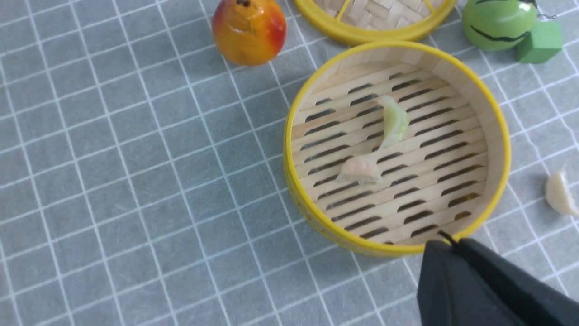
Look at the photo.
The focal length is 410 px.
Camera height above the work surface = 43.8 cm
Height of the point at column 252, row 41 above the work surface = 6.0 cm
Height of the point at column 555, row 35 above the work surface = 3.3 cm
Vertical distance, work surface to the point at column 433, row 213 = 3.2 cm
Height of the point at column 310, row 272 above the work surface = 0.0 cm
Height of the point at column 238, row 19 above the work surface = 7.9 cm
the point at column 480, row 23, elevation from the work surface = 5.0 cm
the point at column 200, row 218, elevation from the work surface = 0.0 cm
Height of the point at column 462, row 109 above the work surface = 3.7 cm
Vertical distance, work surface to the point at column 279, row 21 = 5.4 cm
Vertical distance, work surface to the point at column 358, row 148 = 3.2 cm
